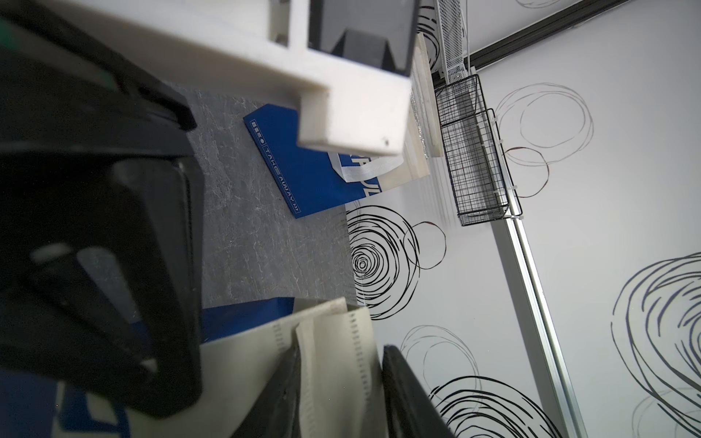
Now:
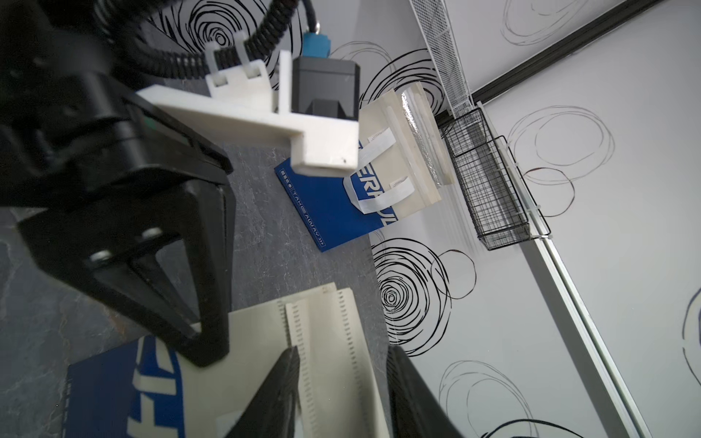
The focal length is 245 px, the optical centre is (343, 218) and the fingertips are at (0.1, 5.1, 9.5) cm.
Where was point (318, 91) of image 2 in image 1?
[355, 16]
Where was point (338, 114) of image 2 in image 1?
[383, 61]
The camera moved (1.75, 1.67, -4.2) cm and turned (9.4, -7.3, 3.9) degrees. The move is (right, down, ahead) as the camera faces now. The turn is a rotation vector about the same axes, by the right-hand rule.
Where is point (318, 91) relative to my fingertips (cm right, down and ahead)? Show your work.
In image 1: (355, 16)
Lens distortion: small
Corrected for the turn = (355, 16) rotated by (-9.4, 7.3, -3.9) degrees = (372, 73)
Parallax in x = 372 - 318 = 54 px
Pixels from centre = 372 - 343 = 29 px
Depth = (focal length * move right - pixels from centre * move ahead) / parallax = (245 * 1.75 - 29 * (-4.2)) / 54 = (428.75 - (-121.8)) / 54 = 550.55 / 54 = 10.2 cm
Right of the camera ~ -1.0 cm
Down from the camera ~ -4.9 cm
Offset = (right, down, depth) - fingertips = (-1.0, -4.9, 10.2) - (0.1, 5.1, 9.5) = (-1.1, -10.0, 0.7) cm
Would closing now pinch that exact spot? no
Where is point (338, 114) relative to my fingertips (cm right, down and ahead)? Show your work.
In image 1: (383, 61)
Lens distortion: small
Corrected for the turn = (383, 61) rotated by (-9.4, 7.3, -3.9) degrees = (402, 107)
Parallax in x = 402 - 338 = 64 px
Pixels from centre = 402 - 343 = 59 px
Depth = (focal length * move right - pixels from centre * move ahead) / parallax = (245 * 1.75 - 59 * (-4.2)) / 64 = (428.75 - (-247.8)) / 64 = 676.55 / 64 = 10.6 cm
Right of the camera ~ -0.2 cm
Down from the camera ~ -4.2 cm
Offset = (right, down, depth) - fingertips = (-0.2, -4.2, 10.6) - (0.1, 5.1, 9.5) = (-0.3, -9.3, 1.1) cm
Would closing now pinch that exact spot? no
